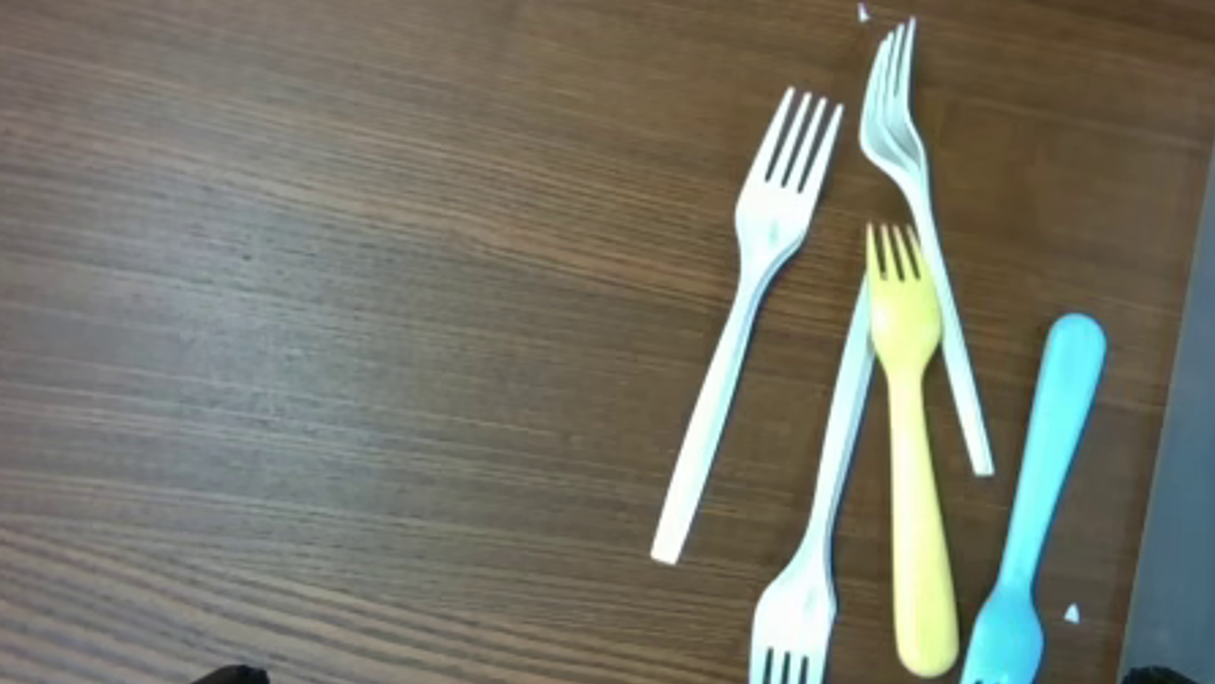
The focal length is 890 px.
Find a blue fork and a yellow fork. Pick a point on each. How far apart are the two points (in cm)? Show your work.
Blue fork: at (1003, 663), depth ~ 29.8 cm
Yellow fork: at (905, 298), depth ~ 31.4 cm
Difference in the image plane ~ 12.9 cm
Depth difference = 31.4 - 29.8 = 1.6 cm
Straight-line distance = sqrt(difference in the image plane**2 + depth difference**2) = sqrt(12.9**2 + 1.6**2) = 13.0 cm
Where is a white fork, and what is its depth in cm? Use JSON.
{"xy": [777, 200], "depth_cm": 31.7}
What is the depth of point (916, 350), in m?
0.312
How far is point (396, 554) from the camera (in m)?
0.293
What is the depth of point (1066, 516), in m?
0.313
